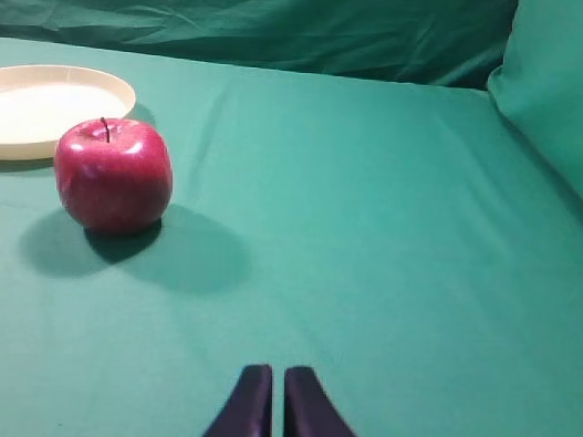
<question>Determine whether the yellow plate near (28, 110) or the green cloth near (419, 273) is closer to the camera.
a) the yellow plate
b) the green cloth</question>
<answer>b) the green cloth</answer>
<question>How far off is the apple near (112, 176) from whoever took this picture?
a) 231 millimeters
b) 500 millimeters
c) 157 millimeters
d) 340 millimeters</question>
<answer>d) 340 millimeters</answer>
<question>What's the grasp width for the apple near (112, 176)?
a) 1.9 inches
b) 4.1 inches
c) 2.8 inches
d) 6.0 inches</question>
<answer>c) 2.8 inches</answer>
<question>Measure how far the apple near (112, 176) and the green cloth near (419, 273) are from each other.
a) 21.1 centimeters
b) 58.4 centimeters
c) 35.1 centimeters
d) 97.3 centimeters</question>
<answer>a) 21.1 centimeters</answer>
